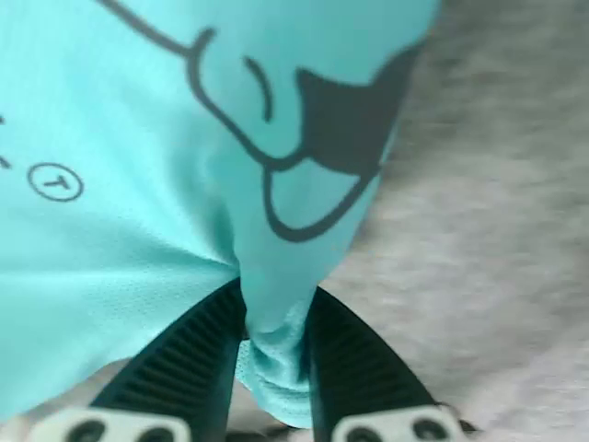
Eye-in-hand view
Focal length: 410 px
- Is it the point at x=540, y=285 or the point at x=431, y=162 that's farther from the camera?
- The point at x=540, y=285.
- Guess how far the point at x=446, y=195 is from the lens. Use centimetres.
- ~13.4 centimeters.
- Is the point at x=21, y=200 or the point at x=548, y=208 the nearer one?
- The point at x=21, y=200.
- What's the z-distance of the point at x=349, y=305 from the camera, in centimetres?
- ~17.3 centimeters.
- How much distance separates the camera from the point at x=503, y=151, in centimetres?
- ~12.4 centimeters.
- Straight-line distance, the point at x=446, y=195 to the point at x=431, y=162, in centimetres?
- ~1.6 centimeters.
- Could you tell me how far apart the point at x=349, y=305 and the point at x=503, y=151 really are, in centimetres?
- ~8.5 centimeters.
